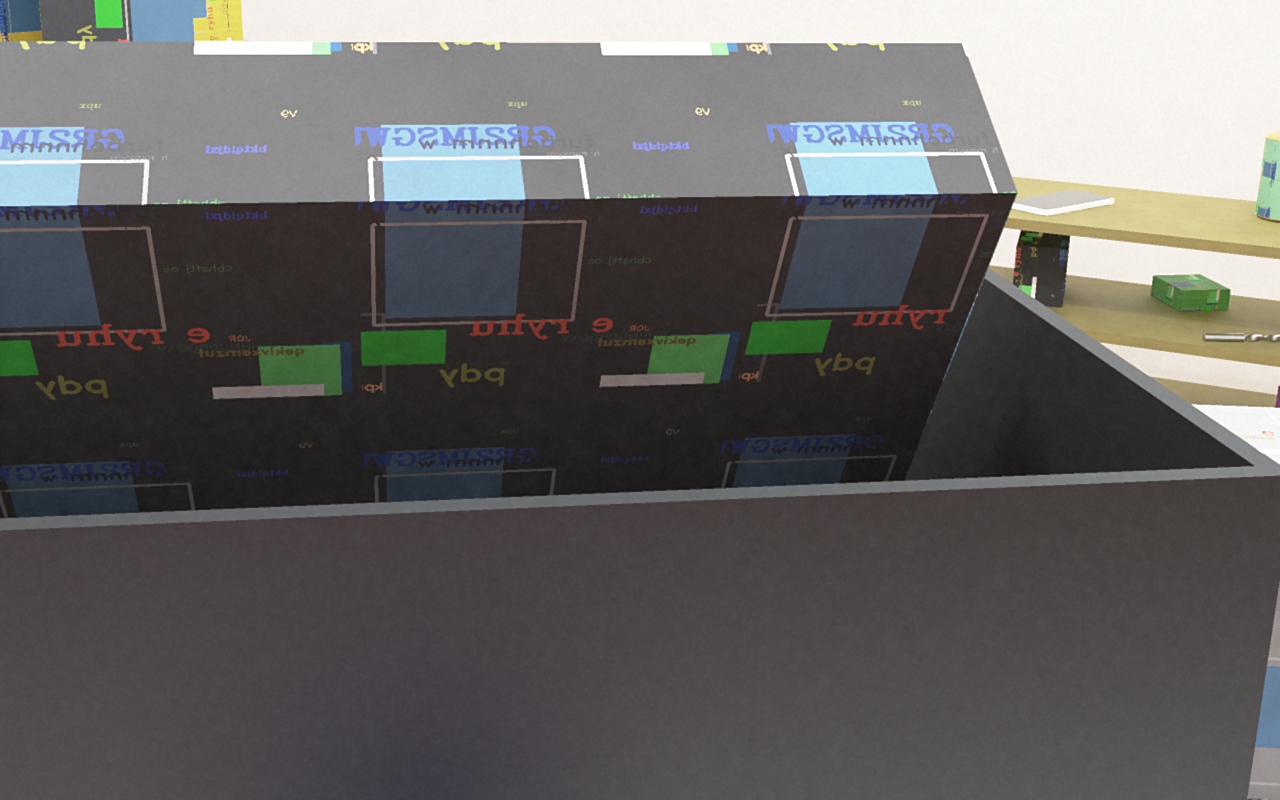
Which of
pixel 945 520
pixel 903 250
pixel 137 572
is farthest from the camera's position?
pixel 903 250

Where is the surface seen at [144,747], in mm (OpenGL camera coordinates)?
(-101, -71, -352)

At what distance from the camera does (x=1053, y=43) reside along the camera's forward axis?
3.037m

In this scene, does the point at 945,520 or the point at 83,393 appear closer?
the point at 945,520

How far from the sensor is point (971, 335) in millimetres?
554

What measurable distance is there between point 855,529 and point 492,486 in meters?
0.170

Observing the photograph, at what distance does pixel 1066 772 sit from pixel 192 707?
0.635 ft

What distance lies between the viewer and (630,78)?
44.8 centimetres

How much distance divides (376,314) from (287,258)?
1.20 inches

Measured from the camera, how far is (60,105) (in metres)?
0.419

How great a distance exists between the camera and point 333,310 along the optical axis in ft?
1.442

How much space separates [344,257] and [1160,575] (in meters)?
0.206

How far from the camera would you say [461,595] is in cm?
35.4

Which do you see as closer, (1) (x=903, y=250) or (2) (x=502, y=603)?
(2) (x=502, y=603)

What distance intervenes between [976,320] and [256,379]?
22.9 cm

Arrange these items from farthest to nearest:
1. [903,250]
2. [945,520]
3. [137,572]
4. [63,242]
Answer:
[903,250] > [63,242] > [945,520] > [137,572]

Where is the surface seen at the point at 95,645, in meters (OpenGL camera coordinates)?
(-0.108, -0.049, -0.344)

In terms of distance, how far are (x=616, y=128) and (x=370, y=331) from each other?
0.083 metres

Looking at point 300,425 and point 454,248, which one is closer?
point 454,248

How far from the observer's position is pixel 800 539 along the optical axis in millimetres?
363

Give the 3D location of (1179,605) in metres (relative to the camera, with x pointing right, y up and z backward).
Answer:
(0.120, -0.046, -0.383)

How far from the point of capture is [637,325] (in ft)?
1.507

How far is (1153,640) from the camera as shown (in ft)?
1.263
